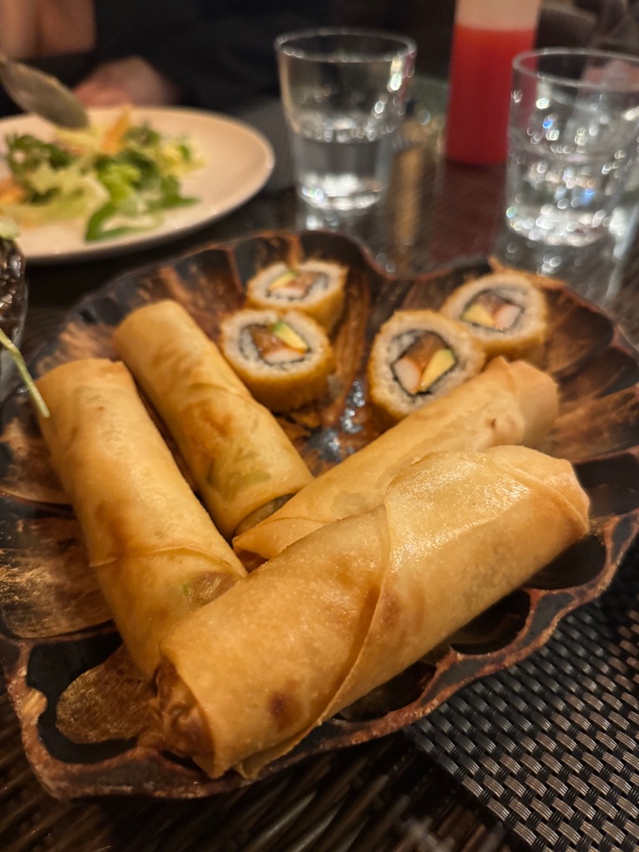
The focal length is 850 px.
(1) The crispy pastry roll @ (361, 600) — how long is it? Report lengths in metres. Round it. Answer in a sentence.
Solution: At its longest, the crispy pastry roll @ (361, 600) measures roughly 0.10 metres.
(2) length the drinking glass @ (344, 110) please
Report lengths in metres. Round it. Answer in a sentence.
Solution: The overall length of the drinking glass @ (344, 110) works out to 0.08 metres.
(3) How wide does the hand have to open to take the sushi roll @ (418, 361)? Report lengths in metres. Round it. Answer in a sentence.
Solution: Side to side, the width of the sushi roll @ (418, 361) is about 0.04 metres.
(4) Depth of the crispy pastry roll @ (361, 600) from the viewer? Report lengths in metres. Round it. Answer in a sentence.
Solution: The crispy pastry roll @ (361, 600) has a depth from the camera of 0.18 metres.
(5) gripper aperture needed for the crispy pastry roll @ (361, 600)? Report lengths in metres. Round it. Answer in a sentence.
Solution: A gripper closing on the crispy pastry roll @ (361, 600) needs an opening of about 0.03 metres.
